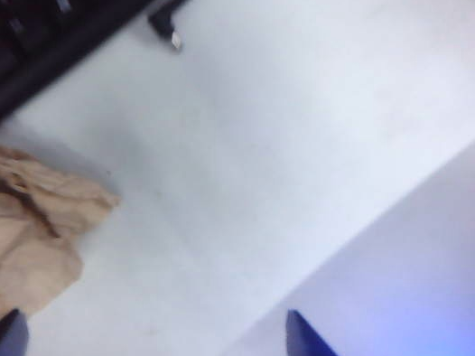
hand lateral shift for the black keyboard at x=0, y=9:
97 millimeters left
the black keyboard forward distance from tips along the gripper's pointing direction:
167 millimeters
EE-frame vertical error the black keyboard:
38 millimeters up
